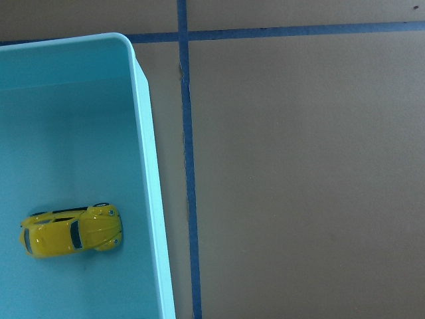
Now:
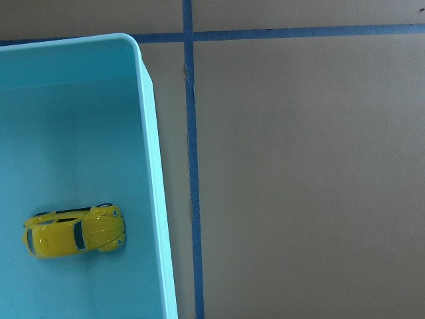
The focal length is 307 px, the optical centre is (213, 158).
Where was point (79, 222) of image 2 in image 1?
[76, 222]
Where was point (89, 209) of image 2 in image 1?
[86, 208]
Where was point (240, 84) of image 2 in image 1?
[235, 83]
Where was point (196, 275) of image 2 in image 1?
[193, 274]
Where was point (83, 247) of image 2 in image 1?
[80, 246]
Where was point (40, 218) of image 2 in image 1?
[37, 218]
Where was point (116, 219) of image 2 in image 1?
[113, 218]
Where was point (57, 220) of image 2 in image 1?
[54, 220]
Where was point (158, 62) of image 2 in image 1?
[153, 62]
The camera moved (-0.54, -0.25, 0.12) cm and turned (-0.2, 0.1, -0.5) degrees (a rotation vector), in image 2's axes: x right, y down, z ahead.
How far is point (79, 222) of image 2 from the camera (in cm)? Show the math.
In image 1: (76, 222)
Lens distortion: small
Without the rotation = (76, 222) rotated by (0.2, -0.1, 0.5) degrees = (75, 220)
Shift in x = 75 - 79 = -4 px, too small to triangulate
Depth by eye ~ 31.8 cm
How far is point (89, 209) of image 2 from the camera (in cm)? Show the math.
In image 1: (86, 208)
Lens distortion: small
Without the rotation = (86, 208) rotated by (0.2, -0.1, 0.5) degrees = (85, 206)
Shift in x = 85 - 89 = -4 px, too small to triangulate
Depth by eye ~ 34.1 cm
